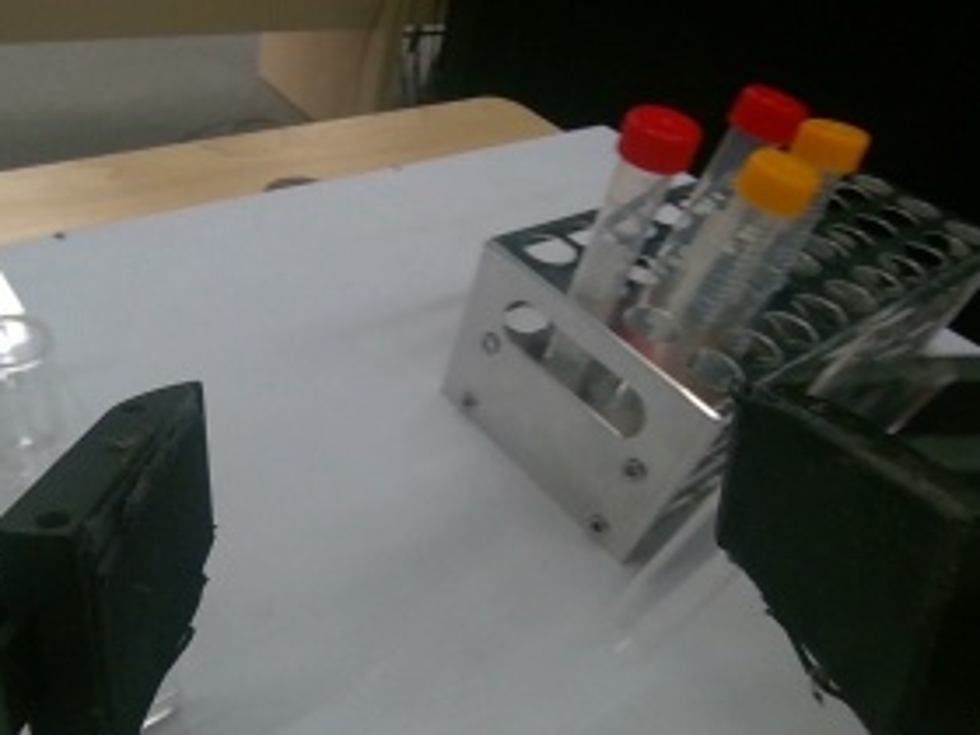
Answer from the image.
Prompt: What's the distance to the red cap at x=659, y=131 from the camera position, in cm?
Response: Roughly 20.9 cm

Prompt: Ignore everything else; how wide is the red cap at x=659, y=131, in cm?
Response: Roughly 2.1 cm

